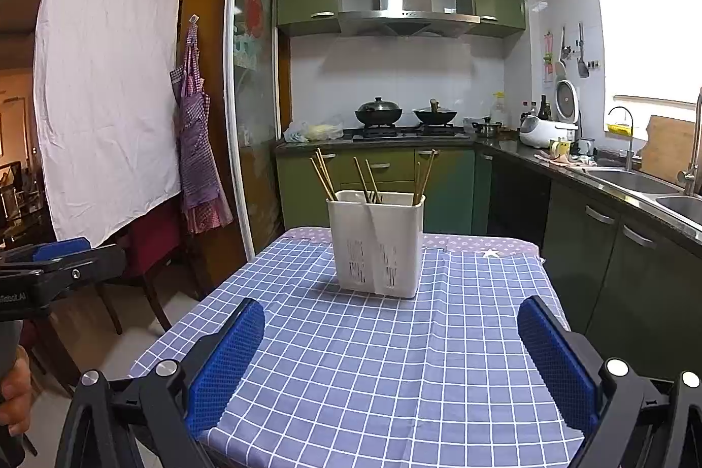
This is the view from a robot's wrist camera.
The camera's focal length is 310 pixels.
With the gripper opened to 8 centimeters, will the white utensil holder fit between the fingers?
A. No
B. Yes
Answer: A
